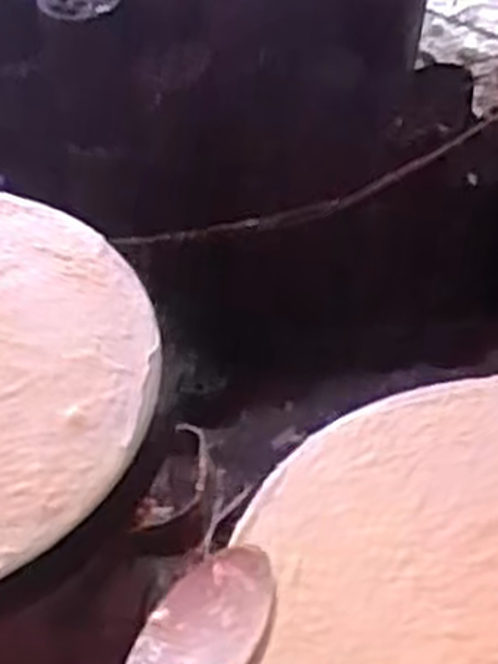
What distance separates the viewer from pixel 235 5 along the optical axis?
1.266m

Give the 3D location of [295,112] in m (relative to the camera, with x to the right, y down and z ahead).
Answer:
(0.052, -0.263, 1.273)

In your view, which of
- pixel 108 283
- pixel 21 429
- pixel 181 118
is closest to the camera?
pixel 21 429

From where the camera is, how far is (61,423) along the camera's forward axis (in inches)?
25.25

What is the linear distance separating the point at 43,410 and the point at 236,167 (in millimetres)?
674

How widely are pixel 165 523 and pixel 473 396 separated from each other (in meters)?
0.222

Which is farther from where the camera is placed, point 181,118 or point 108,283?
point 181,118

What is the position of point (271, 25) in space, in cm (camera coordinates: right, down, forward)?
(2.4, -36.5, 126.5)

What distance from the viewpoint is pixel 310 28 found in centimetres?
128.7

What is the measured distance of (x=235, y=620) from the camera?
0.462 metres

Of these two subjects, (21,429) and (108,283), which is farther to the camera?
(108,283)

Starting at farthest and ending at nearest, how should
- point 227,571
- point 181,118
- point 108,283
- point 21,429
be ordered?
point 181,118 → point 108,283 → point 21,429 → point 227,571

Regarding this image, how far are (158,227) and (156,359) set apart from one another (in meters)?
0.654

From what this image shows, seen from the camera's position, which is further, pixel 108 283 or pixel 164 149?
pixel 164 149

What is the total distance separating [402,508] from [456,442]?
6.3 cm

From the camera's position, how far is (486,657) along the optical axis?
0.530m

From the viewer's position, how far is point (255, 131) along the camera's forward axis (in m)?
1.262

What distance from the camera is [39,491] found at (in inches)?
23.94

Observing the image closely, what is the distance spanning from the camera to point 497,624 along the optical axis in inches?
21.35

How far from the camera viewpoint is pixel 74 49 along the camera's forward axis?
50.71 inches

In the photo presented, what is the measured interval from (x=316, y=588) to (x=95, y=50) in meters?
0.907

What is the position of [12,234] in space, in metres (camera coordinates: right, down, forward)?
(-0.180, -0.074, 0.771)

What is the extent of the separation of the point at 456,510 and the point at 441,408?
83 mm
